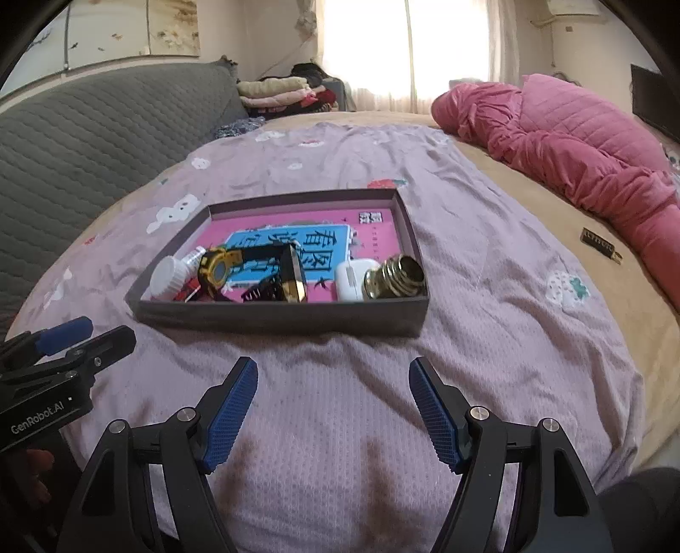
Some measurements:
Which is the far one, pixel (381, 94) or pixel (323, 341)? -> pixel (381, 94)
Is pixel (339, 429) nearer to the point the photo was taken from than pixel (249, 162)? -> yes
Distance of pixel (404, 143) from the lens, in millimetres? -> 641mm
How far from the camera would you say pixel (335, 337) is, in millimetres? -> 202mm
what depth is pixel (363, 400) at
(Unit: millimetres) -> 175mm
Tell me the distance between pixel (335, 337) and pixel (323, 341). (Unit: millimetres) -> 10mm
